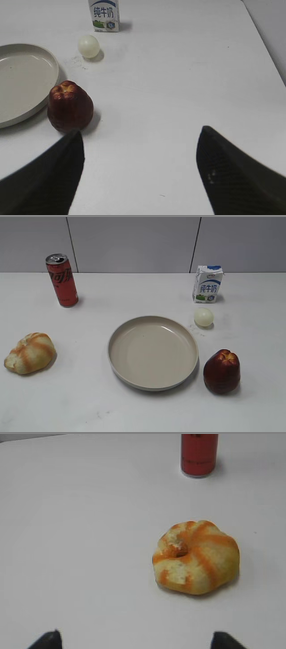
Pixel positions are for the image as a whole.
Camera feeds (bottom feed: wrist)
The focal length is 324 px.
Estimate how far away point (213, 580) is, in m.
0.338
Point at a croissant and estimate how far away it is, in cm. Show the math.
Position in the image: (197, 557)
Opposite edges: (152, 560), (239, 555)
Apparent size = sqrt((239 - 152)^2 + (560 - 555)^2) = 87 px
Real size ≈ 9.2 cm
Depth = focal length * real size / apparent size = 324 * 9.2 / 87 = 34.3 cm
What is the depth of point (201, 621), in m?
0.350
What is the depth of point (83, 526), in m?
0.464
